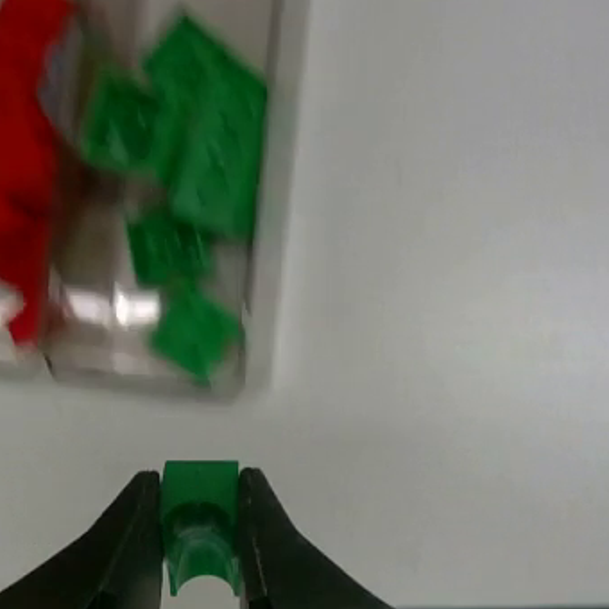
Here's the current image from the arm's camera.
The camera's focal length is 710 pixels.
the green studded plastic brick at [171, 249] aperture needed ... 3.4cm.
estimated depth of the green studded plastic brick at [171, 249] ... 29.9cm.
